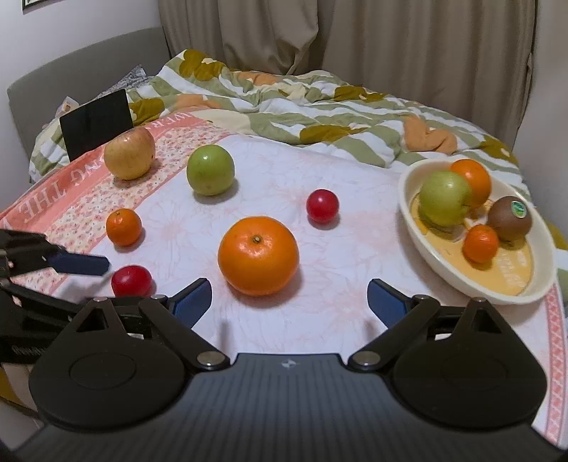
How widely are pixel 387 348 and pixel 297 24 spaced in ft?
4.597

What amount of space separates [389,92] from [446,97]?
0.321 meters

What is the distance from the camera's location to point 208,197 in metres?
0.278

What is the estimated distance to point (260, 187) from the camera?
0.952 feet

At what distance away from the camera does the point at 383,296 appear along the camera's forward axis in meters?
0.116

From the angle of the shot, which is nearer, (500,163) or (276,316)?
(276,316)

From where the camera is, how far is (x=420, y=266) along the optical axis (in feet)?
0.689

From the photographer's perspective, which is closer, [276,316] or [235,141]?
[276,316]

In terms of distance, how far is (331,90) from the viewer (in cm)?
105.1

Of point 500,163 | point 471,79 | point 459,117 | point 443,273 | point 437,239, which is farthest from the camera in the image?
point 459,117

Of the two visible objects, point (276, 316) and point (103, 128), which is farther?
point (103, 128)

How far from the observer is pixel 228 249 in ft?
0.587

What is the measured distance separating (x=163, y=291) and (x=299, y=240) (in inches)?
4.91

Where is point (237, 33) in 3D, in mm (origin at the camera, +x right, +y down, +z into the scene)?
(-280, -1028, 1190)

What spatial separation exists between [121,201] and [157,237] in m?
0.093

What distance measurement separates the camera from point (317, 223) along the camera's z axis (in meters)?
0.250

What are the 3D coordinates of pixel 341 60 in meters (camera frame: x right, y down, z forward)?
(0.286, -0.842, 1.210)

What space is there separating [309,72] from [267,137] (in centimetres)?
70.0

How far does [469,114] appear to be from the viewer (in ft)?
3.607

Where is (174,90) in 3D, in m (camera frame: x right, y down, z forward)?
(-0.506, -0.574, 1.012)

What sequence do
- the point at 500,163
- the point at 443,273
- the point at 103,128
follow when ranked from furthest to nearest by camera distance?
the point at 103,128, the point at 500,163, the point at 443,273

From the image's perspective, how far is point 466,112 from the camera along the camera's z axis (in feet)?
3.604
